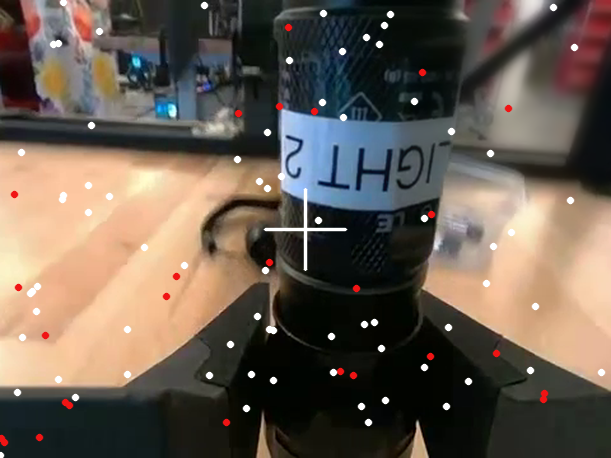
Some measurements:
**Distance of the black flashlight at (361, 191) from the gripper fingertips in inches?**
2.0 inches.

